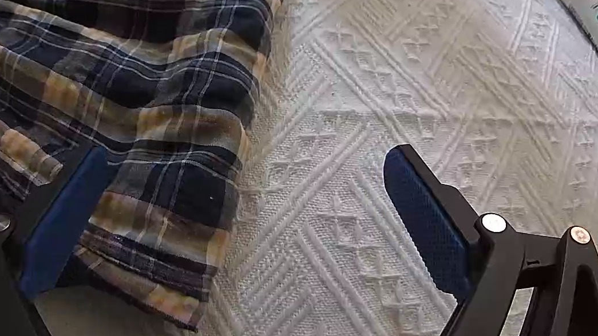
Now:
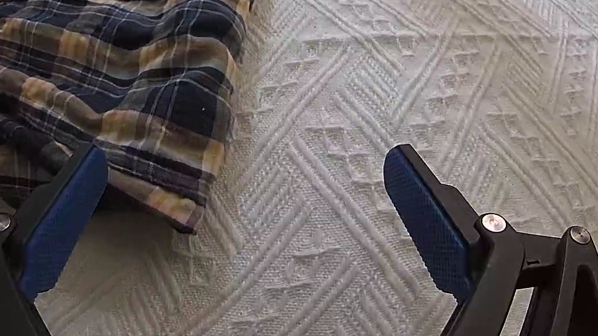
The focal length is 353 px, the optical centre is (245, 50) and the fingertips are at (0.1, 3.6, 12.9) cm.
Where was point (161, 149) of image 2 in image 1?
[163, 243]
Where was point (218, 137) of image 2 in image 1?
[224, 226]
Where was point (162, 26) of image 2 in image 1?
[166, 83]
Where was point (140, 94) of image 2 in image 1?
[138, 170]
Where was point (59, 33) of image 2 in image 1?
[44, 74]
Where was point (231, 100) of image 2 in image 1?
[239, 178]
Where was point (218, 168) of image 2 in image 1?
[223, 259]
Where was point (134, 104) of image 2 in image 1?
[131, 187]
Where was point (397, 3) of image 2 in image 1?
[420, 74]
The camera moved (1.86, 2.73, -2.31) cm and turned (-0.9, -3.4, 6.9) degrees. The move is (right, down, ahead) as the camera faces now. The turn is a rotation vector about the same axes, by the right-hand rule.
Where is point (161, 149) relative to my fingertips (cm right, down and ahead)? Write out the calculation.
Match in image 1: (163, 243)
Lens distortion: too large to triangulate
Depth by eye ~ 12.7 cm
Right of the camera ~ -3.2 cm
Down from the camera ~ 3.7 cm
Offset = (right, down, depth) - fingertips = (-3.2, 3.7, 12.7) - (0.1, 3.6, 12.9) = (-3.3, 0.1, -0.2) cm
Between the fingers? maybe
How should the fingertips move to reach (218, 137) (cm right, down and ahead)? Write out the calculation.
Match in image 1: (224, 226)
Lens distortion: too large to triangulate
Depth by eye ~ 14.3 cm
Right of the camera = (x - centre x) * depth / focal length = (218 - 245) * 14.3 / 353 = -1.1 cm
Down from the camera = (y - centre y) * depth / focal length = (137 - 50) * 14.3 / 353 = 3.5 cm
Offset = (right, down, depth) - fingertips = (-1.1, 3.5, 14.3) - (0.1, 3.6, 12.9) = (-1.2, -0.1, 1.4) cm
Between the fingers? maybe
